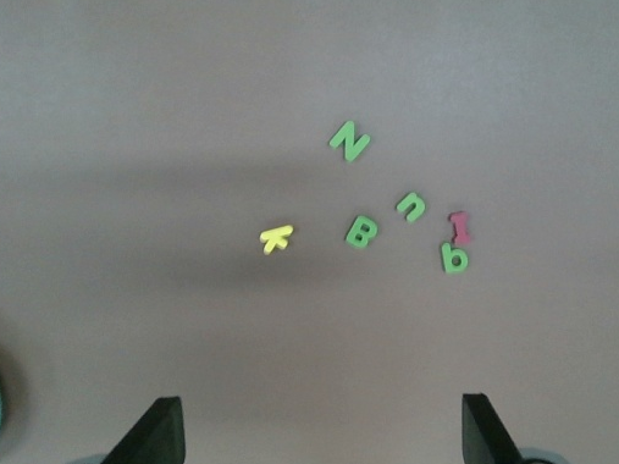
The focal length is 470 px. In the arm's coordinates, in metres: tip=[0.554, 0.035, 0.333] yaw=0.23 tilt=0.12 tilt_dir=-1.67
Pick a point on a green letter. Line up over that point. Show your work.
Green letter: at (361, 231)
Where the gripper would land: (354, 215)
Gap right in the picture ≈ 0.009 m
Gap up in the picture ≈ -0.015 m
Picture right, in the arm's axes = (cos(yaw), sin(yaw)) = (cos(0.23), sin(0.23)) = (0.974, 0.228)
Picture up, in the arm's axes = (-sin(yaw), cos(yaw)) = (-0.228, 0.974)
Move = gap right × picture right + gap up × picture up = 0.009 × (0.974, 0.228) + (-0.015) × (-0.228, 0.974) = (0.012, -0.013) m
New position = tip + move = (0.554, 0.035) + (0.012, -0.013) = (0.566, 0.022) m
Length of the move = √(0.012² + (-0.013)²) = 0.018 m
Lined up before the move (within 0.02 m)? 0.018 < 0.02, so yes
